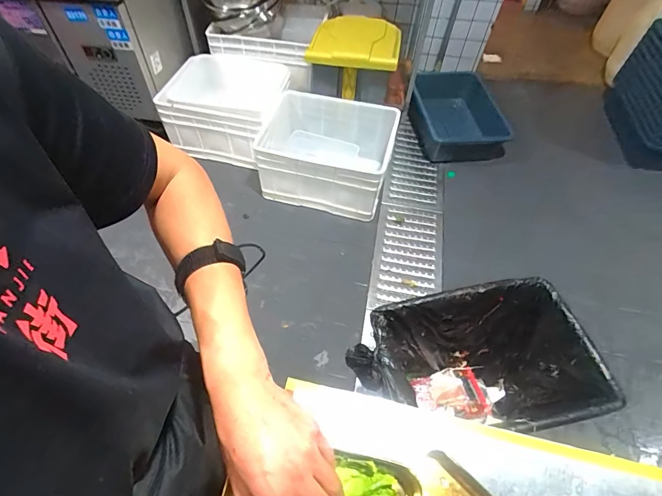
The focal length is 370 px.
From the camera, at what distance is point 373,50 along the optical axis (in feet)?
5.395

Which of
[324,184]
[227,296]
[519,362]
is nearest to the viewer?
[227,296]

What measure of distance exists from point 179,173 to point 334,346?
124.4 centimetres

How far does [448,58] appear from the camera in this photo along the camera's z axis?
237.2cm

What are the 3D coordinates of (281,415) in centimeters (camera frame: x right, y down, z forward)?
(-4.2, 14.0, 30.7)

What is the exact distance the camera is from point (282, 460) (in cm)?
28.9

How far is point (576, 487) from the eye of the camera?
514mm

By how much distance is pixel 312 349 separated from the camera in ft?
4.998

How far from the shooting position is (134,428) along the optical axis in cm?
25.5

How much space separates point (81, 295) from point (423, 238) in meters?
1.674

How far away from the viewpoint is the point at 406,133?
2148mm

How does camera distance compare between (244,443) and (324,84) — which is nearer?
(244,443)

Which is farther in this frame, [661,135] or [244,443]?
[661,135]

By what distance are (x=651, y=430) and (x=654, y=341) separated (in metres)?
0.317

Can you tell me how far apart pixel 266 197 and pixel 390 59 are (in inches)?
33.11

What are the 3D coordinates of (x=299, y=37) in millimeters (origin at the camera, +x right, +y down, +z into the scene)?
(-175, -1146, 2008)

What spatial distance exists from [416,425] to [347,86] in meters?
1.668

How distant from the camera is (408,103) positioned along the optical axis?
234.9cm

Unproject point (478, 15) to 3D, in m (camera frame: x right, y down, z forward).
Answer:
(0.805, -1.286, 2.133)

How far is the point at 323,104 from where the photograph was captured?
6.088 ft

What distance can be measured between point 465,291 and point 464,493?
488 millimetres

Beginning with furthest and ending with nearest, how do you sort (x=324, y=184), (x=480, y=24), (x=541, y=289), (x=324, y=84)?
(x=480, y=24) → (x=324, y=84) → (x=324, y=184) → (x=541, y=289)

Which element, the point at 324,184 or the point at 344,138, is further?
the point at 344,138
